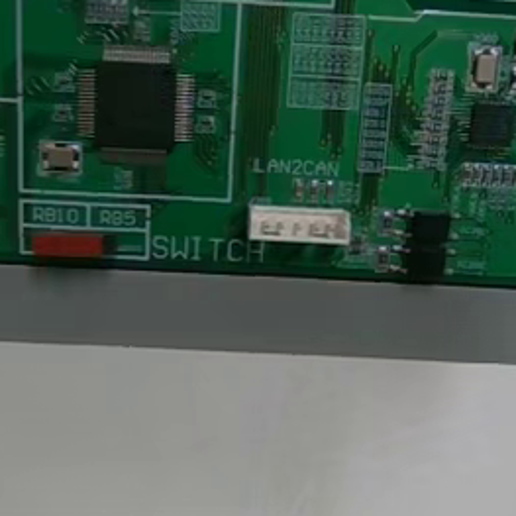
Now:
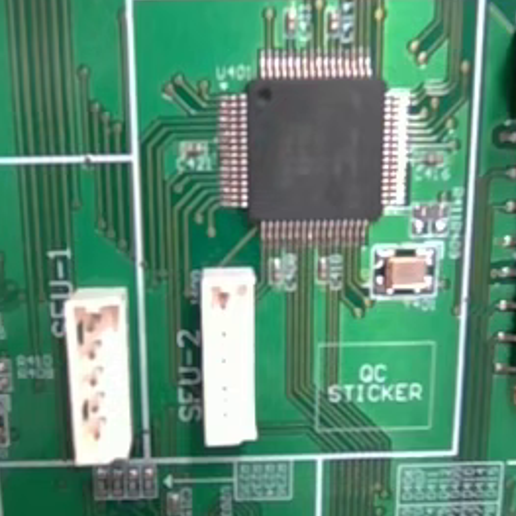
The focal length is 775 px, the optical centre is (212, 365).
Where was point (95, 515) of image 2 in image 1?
[84, 34]
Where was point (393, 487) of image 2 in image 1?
[289, 29]
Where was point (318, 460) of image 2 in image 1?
[239, 3]
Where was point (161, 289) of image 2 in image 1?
out of view
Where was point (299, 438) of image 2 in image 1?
out of view
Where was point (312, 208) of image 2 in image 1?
out of view
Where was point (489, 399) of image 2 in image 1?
out of view
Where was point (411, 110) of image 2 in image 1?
out of view
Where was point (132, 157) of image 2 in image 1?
out of view
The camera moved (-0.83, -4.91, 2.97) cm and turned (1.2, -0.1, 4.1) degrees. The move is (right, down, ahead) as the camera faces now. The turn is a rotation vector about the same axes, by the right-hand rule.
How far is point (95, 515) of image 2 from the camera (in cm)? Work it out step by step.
Same point in image 1: (84, 34)
Lens distortion: small
Corrected for the turn = (84, 34) rotated by (-1.2, 0.1, -4.1) degrees = (64, 63)
Parallax in y = 63 − 515 = -452 px
Pixels from centre = 63 − 365 = -302 px
Depth = (focal length × move down − pixels from centre × move ahead) / parallax = (775 × (-4.91) − (-302) × 2.97) / (-452) = (-3805.25 − (-896.94)) / (-452) = -2908.31 / (-452) = 6.4 cm
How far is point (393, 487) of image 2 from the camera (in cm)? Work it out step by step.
Same point in image 1: (289, 29)
Lens distortion: small
Corrected for the turn = (289, 29) rotated by (-1.2, 0.1, -4.1) degrees = (266, 43)
Parallax in y = 43 − 487 = -444 px
Pixels from centre = 43 − 365 = -322 px
Depth = (focal length × move down − pixels from centre × move ahead) / parallax = (775 × (-4.91) − (-322) × 2.97) / (-444) = (-3805.25 − (-956.34)) / (-444) = -2848.91 / (-444) = 6.4 cm
